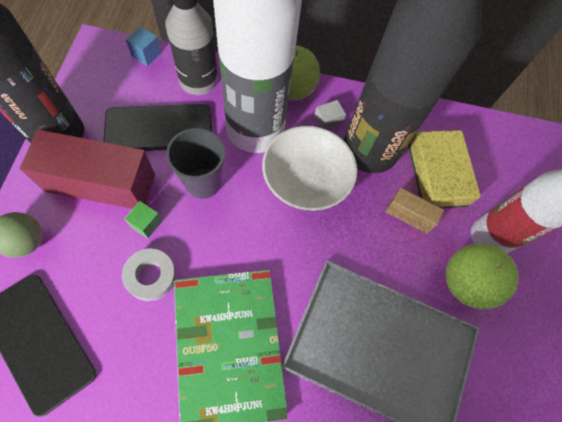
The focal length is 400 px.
Which sits further from the lens, the phone at [153, 124] or the spot at pixel [263, 95]? Answer: The phone at [153, 124].
What is the depth value of the block at [329, 115]? Answer: Around 610 millimeters.
Work out how far the phone at [153, 124] is from the block at [329, 115]. Answer: Around 262 millimeters.
hey which is further back, the bowl at [309, 168] or the spot at pixel [218, 144] Answer: The bowl at [309, 168].
